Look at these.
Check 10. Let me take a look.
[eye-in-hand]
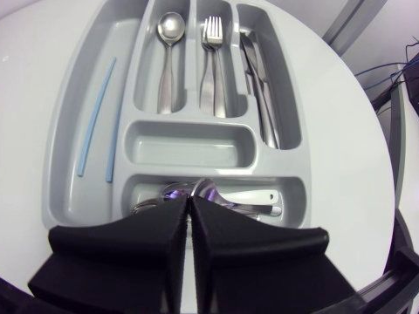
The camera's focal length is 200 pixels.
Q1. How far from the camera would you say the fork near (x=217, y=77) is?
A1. 25.8 centimetres

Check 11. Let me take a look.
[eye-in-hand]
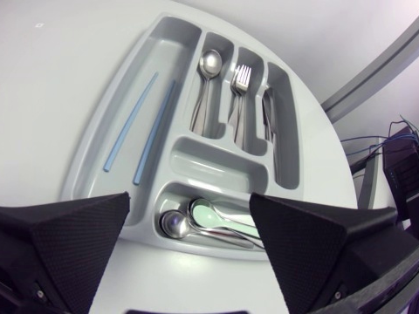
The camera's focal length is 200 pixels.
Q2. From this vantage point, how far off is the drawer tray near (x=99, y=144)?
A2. 19.7 centimetres

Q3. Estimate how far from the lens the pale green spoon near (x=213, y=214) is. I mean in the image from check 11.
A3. 22.2 centimetres

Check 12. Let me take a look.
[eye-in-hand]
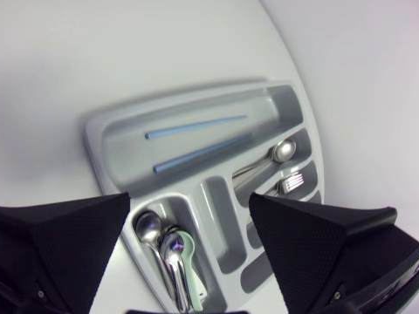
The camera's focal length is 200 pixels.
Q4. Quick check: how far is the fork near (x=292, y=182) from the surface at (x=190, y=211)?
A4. 25.0 centimetres

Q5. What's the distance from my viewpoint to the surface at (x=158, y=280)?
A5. 16.6 centimetres

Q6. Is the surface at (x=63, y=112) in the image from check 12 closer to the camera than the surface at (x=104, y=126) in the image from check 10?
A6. Yes

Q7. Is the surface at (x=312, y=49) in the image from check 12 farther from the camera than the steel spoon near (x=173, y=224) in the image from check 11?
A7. Yes

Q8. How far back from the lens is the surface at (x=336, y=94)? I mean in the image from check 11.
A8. 48.4 centimetres

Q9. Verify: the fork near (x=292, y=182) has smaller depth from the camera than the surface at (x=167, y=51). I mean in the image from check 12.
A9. No

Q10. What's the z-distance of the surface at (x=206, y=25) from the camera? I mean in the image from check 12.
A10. 30.1 centimetres

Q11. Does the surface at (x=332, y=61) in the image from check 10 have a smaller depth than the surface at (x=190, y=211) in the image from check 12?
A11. No

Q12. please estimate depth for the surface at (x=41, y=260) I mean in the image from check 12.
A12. 3.3 centimetres

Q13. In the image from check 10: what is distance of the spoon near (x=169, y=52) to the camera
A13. 25.9 centimetres

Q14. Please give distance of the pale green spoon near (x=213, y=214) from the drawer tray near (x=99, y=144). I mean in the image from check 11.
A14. 15.2 centimetres

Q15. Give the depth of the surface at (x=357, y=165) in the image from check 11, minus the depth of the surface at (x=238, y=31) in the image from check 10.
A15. 61.9 centimetres

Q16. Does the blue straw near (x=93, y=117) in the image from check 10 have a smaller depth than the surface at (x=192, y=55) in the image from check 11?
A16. Yes

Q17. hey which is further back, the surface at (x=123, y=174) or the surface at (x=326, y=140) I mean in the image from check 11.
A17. The surface at (x=326, y=140)

